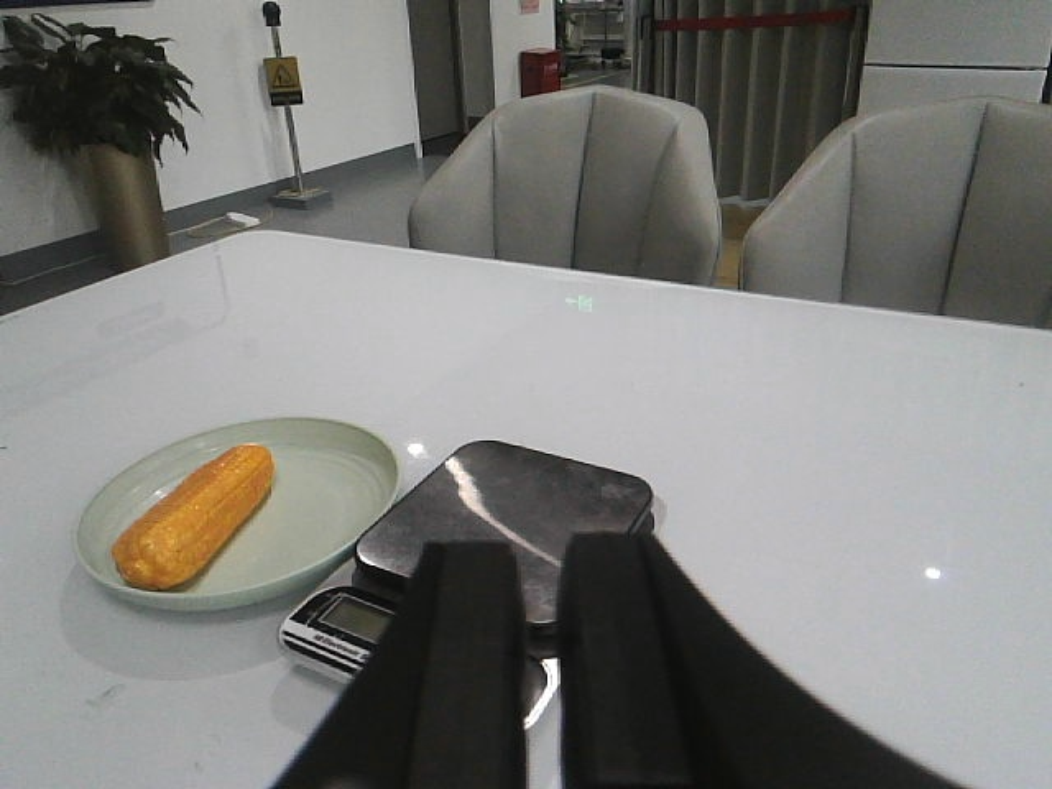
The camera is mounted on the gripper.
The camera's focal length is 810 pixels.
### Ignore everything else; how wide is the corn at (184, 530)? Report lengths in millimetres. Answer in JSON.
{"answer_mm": 45}

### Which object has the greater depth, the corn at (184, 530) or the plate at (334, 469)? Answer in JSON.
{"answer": "plate"}

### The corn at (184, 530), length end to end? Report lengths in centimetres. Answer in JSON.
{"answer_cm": 12.1}

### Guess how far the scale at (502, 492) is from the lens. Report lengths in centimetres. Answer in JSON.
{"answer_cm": 48.8}

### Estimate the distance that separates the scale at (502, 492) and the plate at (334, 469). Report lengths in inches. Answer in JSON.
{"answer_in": 5.9}

